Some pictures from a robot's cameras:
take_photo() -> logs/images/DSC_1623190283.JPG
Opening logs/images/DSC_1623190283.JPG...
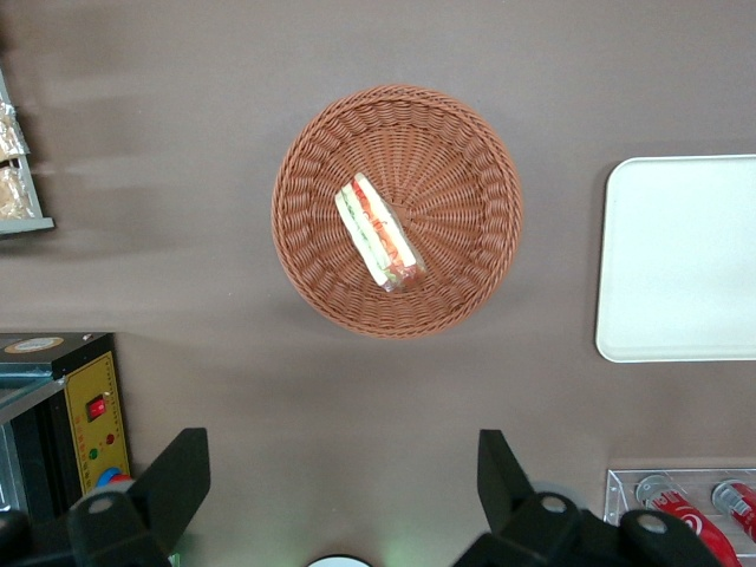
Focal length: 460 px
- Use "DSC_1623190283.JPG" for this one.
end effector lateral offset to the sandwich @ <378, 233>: 11 mm to the right
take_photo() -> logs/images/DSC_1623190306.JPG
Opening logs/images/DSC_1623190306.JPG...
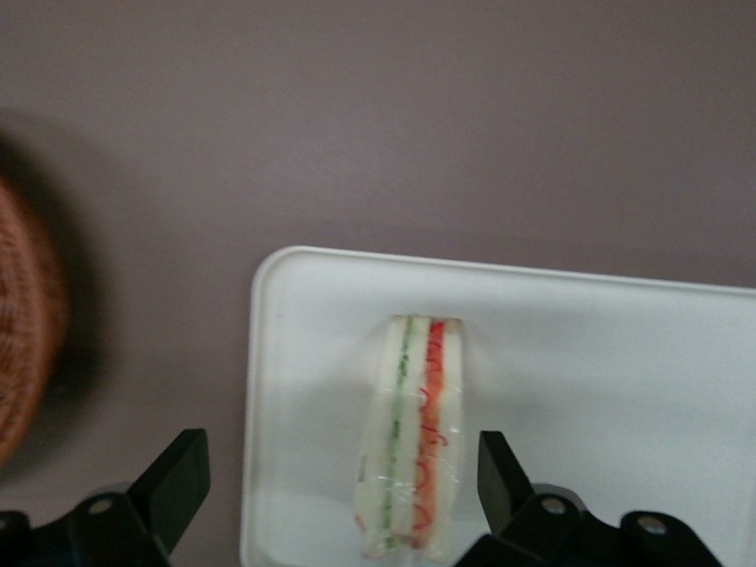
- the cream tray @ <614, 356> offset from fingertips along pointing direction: 149 mm
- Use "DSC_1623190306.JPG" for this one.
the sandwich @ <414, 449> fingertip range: 105 mm
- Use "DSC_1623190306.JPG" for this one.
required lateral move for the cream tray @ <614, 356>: Right
